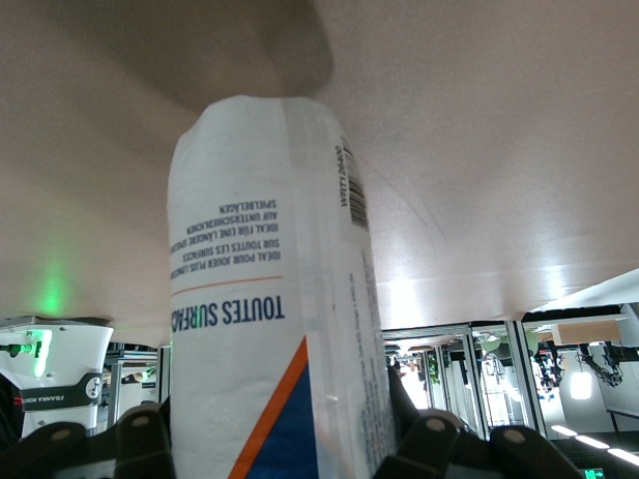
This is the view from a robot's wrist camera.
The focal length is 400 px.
Depth-wise, of point (346, 200) and point (39, 226), the nearer is point (346, 200).
Depth-wise, of point (37, 414) and point (490, 233), the nearer is point (490, 233).
Depth-wise, of point (283, 230) and point (103, 48), the nearer is point (283, 230).
Seen from the camera, point (540, 454) lies at a depth of 9.6 centimetres.
